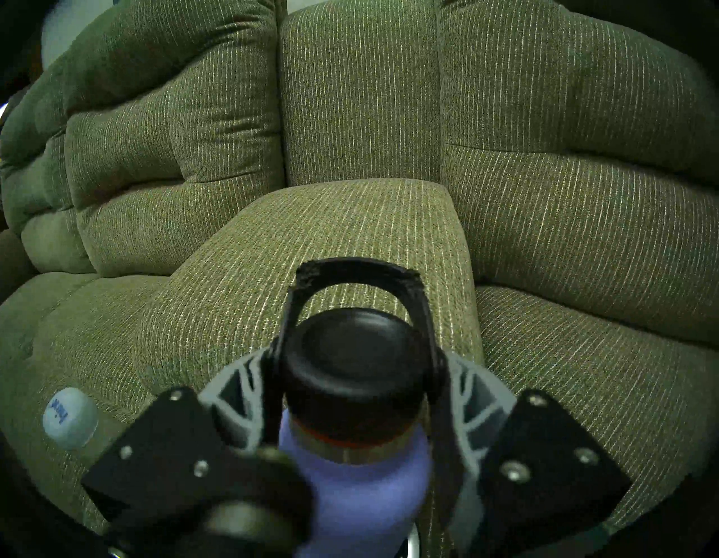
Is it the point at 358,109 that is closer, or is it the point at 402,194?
the point at 402,194

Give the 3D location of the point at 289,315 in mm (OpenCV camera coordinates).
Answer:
(-25, 16, 103)

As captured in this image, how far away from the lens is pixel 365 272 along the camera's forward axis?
0.119m

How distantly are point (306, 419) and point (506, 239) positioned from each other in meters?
0.383

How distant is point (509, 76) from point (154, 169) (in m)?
0.616

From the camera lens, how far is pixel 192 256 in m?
0.297

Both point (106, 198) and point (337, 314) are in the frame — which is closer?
point (337, 314)

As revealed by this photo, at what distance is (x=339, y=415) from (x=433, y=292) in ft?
0.461

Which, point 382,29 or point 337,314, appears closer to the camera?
point 337,314

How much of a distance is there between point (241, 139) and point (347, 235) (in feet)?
1.032

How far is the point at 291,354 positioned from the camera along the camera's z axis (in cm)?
8.9

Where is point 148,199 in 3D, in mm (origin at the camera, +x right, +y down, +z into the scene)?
(-419, -151, 502)

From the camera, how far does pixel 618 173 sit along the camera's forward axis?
28.5 centimetres

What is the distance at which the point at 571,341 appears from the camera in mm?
303

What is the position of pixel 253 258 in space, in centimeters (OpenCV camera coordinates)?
(-9.7, -1.5, 25.8)

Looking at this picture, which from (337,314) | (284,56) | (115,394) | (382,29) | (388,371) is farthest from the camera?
(284,56)

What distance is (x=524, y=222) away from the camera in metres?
0.352

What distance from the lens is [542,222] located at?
340mm

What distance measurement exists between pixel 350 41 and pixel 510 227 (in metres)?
0.407

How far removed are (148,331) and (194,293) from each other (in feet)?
0.179

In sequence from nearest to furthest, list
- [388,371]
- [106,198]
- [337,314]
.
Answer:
[388,371]
[337,314]
[106,198]

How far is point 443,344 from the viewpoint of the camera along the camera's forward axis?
17.4cm

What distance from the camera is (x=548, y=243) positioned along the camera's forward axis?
0.341 meters
